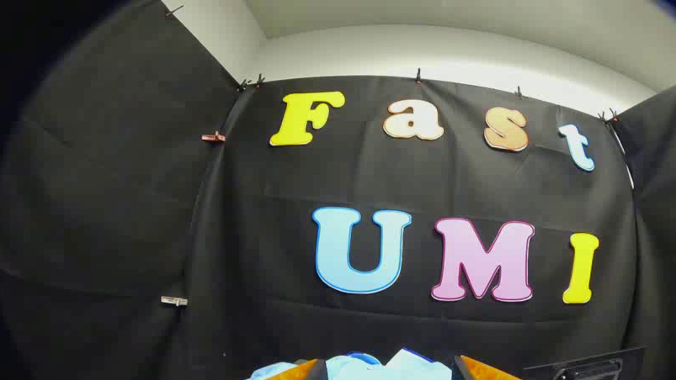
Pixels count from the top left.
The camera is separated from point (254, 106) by 124.6 centimeters.
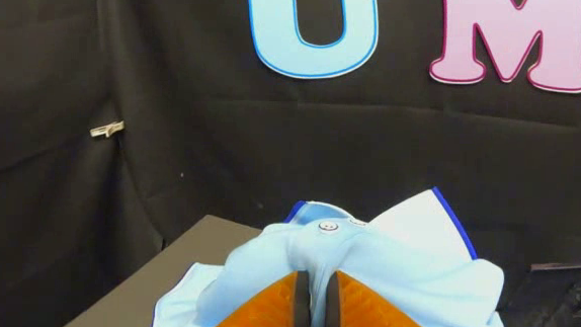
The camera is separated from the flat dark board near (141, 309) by 30.9 centimeters.
